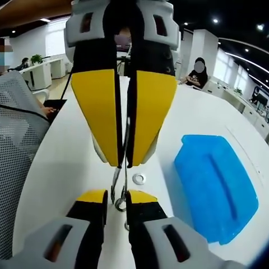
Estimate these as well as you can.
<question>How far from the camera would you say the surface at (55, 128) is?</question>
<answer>around 212 millimeters</answer>
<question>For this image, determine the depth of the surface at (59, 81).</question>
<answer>around 2973 millimeters</answer>
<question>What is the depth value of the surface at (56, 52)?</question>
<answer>around 2891 millimeters</answer>
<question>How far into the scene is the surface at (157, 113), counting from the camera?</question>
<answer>around 55 millimeters</answer>
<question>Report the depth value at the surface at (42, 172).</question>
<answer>around 132 millimeters</answer>
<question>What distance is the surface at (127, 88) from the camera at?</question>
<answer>around 460 millimeters</answer>
